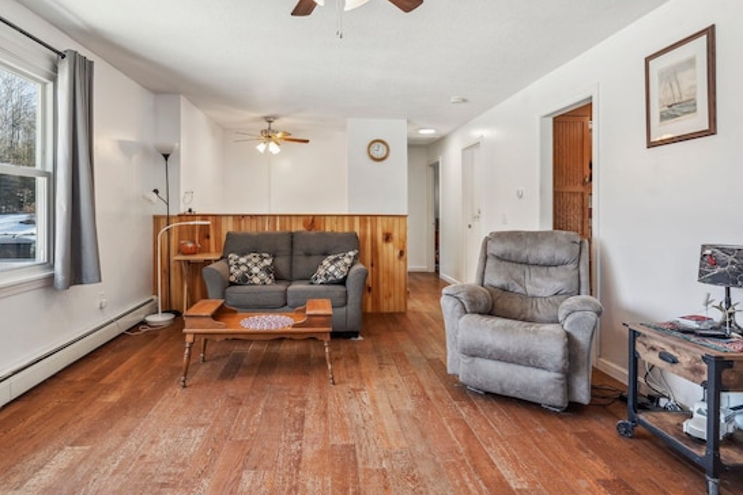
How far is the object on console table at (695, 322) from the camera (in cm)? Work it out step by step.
Opposite edges: (676, 321), (714, 321)
True size ≈ 18.1 cm
Size in pixels = 714 − 676 = 38 px
Focal length ≈ 420 px
Depth = focal length × true size ÷ size in pixels = 420 × 18.1 ÷ 38 = 200.1 cm
